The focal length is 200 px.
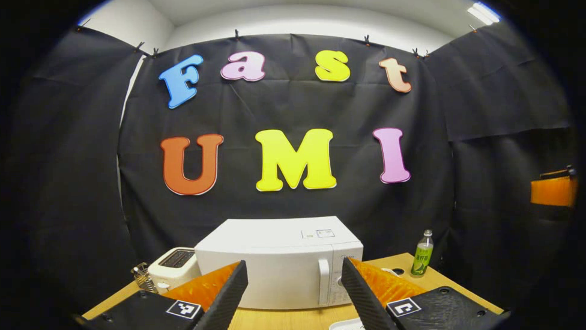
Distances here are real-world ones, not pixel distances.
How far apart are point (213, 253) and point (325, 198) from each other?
572 mm

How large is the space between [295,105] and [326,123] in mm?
179

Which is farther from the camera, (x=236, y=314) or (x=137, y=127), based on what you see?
(x=137, y=127)

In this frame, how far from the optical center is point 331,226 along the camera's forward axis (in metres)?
0.538

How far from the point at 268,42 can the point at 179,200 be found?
1.067 meters

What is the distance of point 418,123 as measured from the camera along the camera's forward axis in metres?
0.879

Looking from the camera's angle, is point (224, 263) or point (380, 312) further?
point (224, 263)

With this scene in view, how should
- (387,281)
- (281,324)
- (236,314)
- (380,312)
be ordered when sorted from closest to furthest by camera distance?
1. (380,312)
2. (387,281)
3. (281,324)
4. (236,314)

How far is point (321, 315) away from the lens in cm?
36.9

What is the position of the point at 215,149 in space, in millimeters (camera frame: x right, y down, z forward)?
(-352, -86, 819)

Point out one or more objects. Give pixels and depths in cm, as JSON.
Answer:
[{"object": "shut microwave oven", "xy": [281, 262], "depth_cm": 37.5}]

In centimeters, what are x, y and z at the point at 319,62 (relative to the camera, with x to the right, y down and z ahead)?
(13.6, -63.5, 90.3)

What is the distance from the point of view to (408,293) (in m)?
0.071

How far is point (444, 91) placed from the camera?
0.849 meters

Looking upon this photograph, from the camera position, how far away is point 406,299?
61 mm

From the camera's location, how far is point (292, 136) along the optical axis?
34.19 inches

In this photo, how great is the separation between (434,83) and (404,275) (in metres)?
1.295

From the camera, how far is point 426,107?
0.886 m
